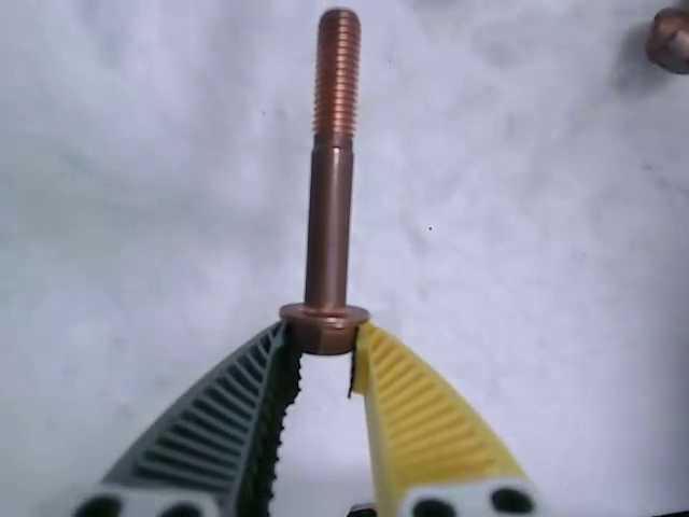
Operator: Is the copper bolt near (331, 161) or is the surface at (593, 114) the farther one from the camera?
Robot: The surface at (593, 114).
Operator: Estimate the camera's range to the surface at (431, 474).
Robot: 8.4 cm.
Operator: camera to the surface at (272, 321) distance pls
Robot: The camera is 18.5 cm from the surface at (272, 321).
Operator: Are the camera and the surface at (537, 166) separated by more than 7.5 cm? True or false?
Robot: True
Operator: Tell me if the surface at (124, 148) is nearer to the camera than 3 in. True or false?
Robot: False
